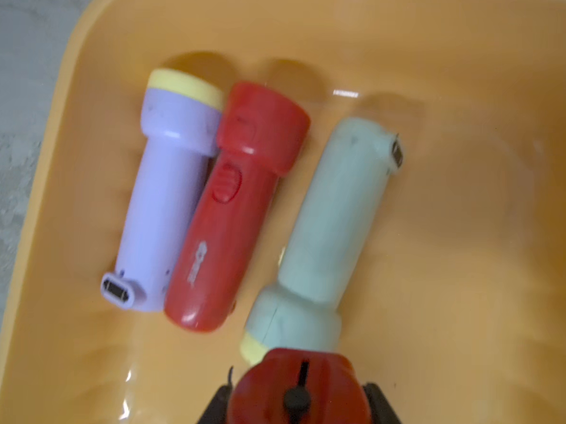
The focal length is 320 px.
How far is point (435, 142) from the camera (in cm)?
18.5
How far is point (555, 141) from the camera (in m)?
0.163
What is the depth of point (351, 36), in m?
0.154
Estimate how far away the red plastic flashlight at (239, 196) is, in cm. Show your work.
True size: about 12.2 cm
Edge pixels: (195, 331), (275, 91)
Size in the image = sqrt((275 - 195)^2 + (331 - 91)^2) = 253 px
Distance = focal length * true size / size in the image = 320 * 12.2 / 253 = 15.4 cm
